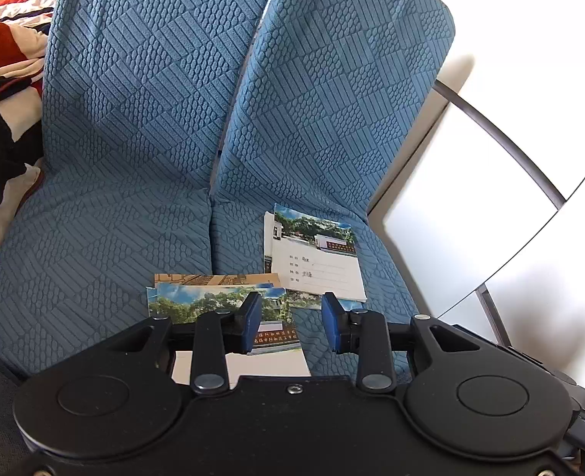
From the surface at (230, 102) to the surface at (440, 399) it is 47 cm.
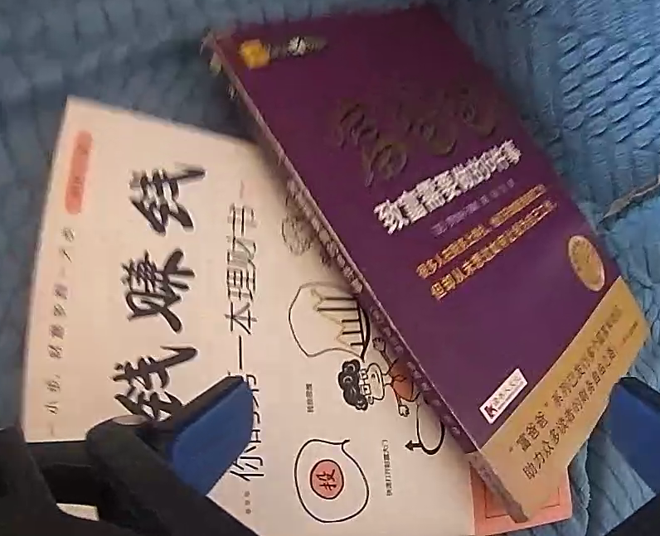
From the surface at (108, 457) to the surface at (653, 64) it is 27 cm.
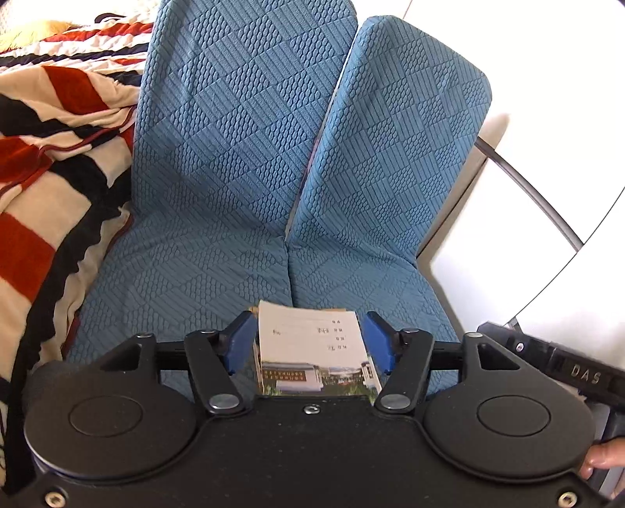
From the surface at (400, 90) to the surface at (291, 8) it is 25 cm.
